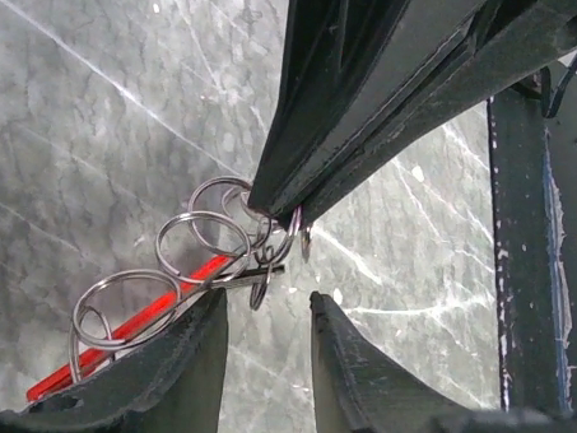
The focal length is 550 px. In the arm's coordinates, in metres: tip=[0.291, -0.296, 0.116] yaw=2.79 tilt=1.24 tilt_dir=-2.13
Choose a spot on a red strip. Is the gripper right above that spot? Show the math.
Red strip: at (92, 355)
Going straight down, the gripper lands at: (149, 336)
Error right in the image ≈ -0.023 m
Error up in the image ≈ -0.009 m
Image right, in the arm's axes = (cos(yaw), sin(yaw)) = (cos(2.79), sin(2.79)) = (-0.939, 0.344)
Image up, in the arm's axes = (-sin(yaw), cos(yaw)) = (-0.344, -0.939)
Move = error right · image right + error up · image up = -0.023 · (-0.939, 0.344) + (-0.009) · (-0.344, -0.939) = (0.025, 0.001) m
Goal = tip + move = (0.291, -0.296) + (0.025, 0.001) = (0.316, -0.295) m
Distance to move = √(0.025² + 0.001²) = 0.025 m
Lined up (within 0.02 m)? 0.025 ≥ 0.02, so no
